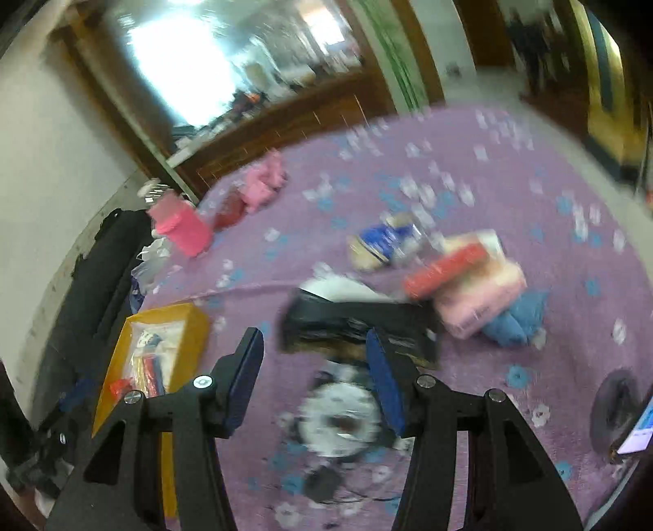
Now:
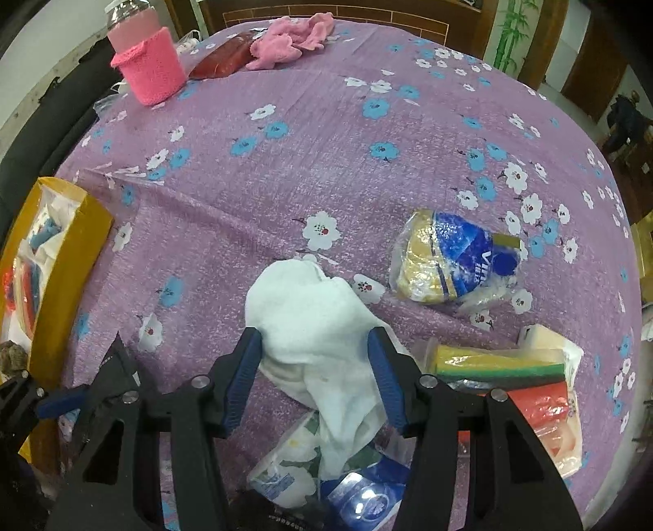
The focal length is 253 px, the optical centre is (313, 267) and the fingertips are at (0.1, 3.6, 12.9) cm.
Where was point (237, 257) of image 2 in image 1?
[291, 296]
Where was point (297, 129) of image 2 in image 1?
[294, 234]
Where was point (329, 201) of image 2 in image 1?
[321, 256]
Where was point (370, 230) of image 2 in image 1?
[343, 258]
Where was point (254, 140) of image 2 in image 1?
[275, 249]
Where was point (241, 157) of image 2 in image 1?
[274, 259]
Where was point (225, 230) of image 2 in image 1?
[281, 289]
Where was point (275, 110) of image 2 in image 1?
[279, 231]
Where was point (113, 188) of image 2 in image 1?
[200, 304]
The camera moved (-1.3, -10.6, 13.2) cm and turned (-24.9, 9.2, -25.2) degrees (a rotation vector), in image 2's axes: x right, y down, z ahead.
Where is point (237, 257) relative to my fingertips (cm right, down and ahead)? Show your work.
In image 1: (291, 296)
Lens distortion: small
Corrected for the turn = (291, 296) rotated by (24.9, -9.2, 25.2) degrees = (262, 163)
Disparity in y = 163 - 257 = -94 px
Pixels from centre = 163 - 267 = -104 px
Depth = (focal length * move down - pixels from centre * move ahead) / disparity = (253 * (-10.6) - (-104) * 13.2) / (-94) = (-2681.8 - (-1372.8)) / (-94) = -1309 / (-94) = 13.9 cm
Right of the camera = (x - centre x) * depth / focal length = (237 - 313) * 13.9 / 253 = -4.2 cm
Down from the camera = (y - centre y) * depth / focal length = (257 - 267) * 13.9 / 253 = -0.5 cm
Offset = (right, down, depth) - fingertips = (-4.2, -0.5, 13.9) - (0.1, 3.6, 12.9) = (-4.3, -4.1, 1.0) cm
Between the fingers? no
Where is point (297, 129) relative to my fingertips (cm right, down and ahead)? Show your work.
In image 1: (294, 234)
Lens distortion: too large to triangulate
Depth ≈ 18.2 cm
Right of the camera ≈ -1.3 cm
Down from the camera ≈ -11.1 cm
Offset = (right, down, depth) - fingertips = (-1.3, -11.1, 18.2) - (0.1, 3.6, 12.9) = (-1.4, -14.7, 5.3) cm
Between the fingers? no
